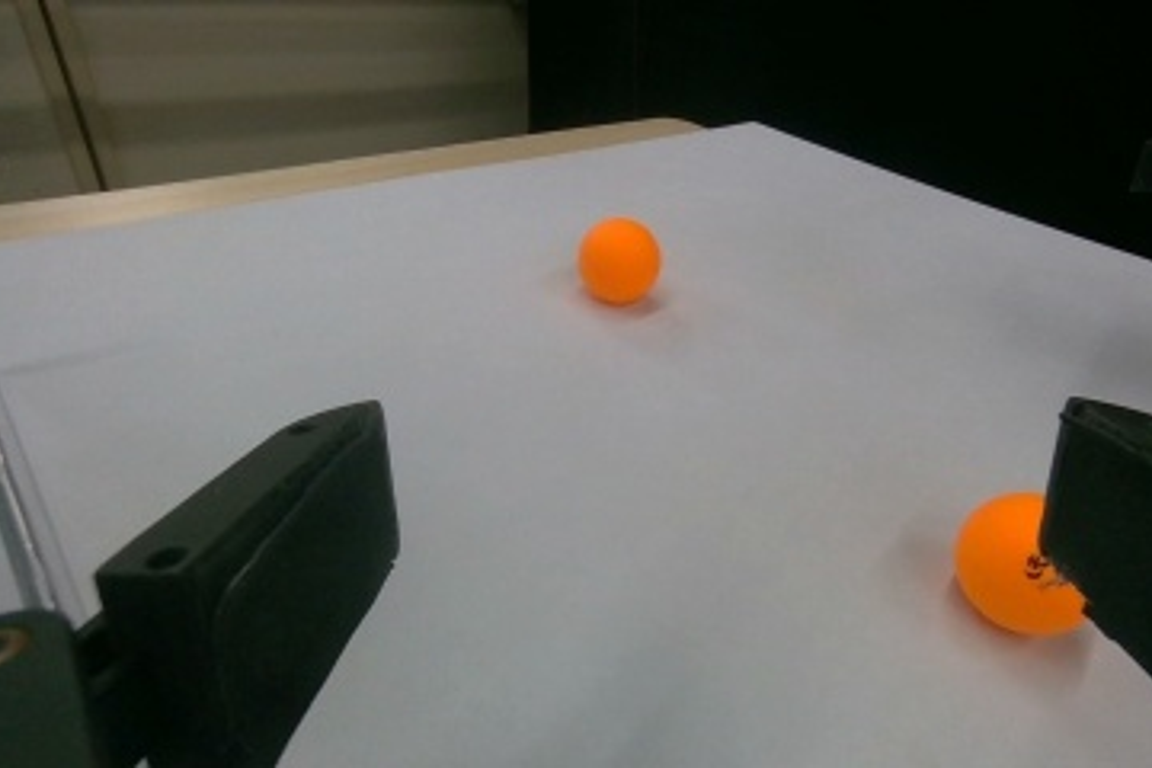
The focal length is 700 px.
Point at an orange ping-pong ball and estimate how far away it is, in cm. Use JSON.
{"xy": [1012, 584], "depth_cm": 18.7}
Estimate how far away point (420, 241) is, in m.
0.36
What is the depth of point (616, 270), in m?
0.32
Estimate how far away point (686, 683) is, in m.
0.18
